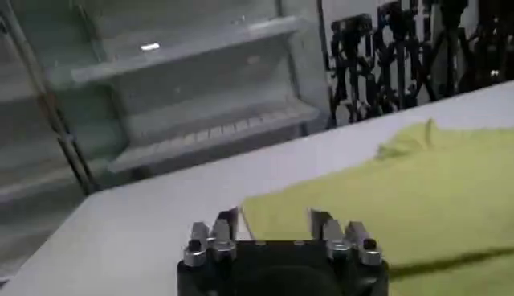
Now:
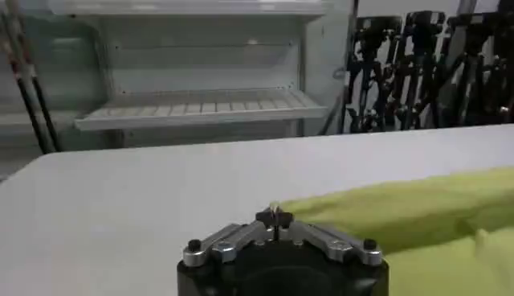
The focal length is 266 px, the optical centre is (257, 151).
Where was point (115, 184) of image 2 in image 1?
[144, 206]
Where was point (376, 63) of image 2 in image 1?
[359, 58]
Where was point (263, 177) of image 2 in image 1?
[255, 179]
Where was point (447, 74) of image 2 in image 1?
[434, 51]
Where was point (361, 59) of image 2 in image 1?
[345, 57]
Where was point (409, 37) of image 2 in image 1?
[387, 26]
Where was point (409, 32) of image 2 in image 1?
[385, 22]
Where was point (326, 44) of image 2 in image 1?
[307, 53]
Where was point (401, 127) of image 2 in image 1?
[399, 111]
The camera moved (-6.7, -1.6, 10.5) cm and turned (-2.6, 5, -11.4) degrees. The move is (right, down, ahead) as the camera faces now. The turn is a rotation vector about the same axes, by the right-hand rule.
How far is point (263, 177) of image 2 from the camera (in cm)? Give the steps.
Match in image 1: (255, 179)
Lens distortion: small
Corrected for the turn = (255, 179) rotated by (2.6, -5, 11.4) degrees = (228, 164)
Parallax in x = 228 − 263 = -35 px
Pixels from centre = 228 − 257 = -29 px
Depth = (focal length × move right − pixels from centre × move ahead) ÷ parallax = (266 × (-6.7) − (-29) × 10.5) ÷ (-35) = (-1782.2 − (-304.5)) ÷ (-35) = -1477.7 ÷ (-35) = 42.2 cm
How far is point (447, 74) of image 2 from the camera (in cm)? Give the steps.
Match in image 1: (434, 51)
Lens distortion: small
Corrected for the turn = (434, 51) rotated by (2.6, -5, 11.4) degrees = (421, 77)
Parallax in x = 421 − 447 = -26 px
Pixels from centre = 421 − 257 = 164 px
Depth = (focal length × move right − pixels from centre × move ahead) ÷ parallax = (266 × (-6.7) − 164 × 10.5) ÷ (-26) = (-1782.2 − 1722) ÷ (-26) = -3504.2 ÷ (-26) = 134.8 cm
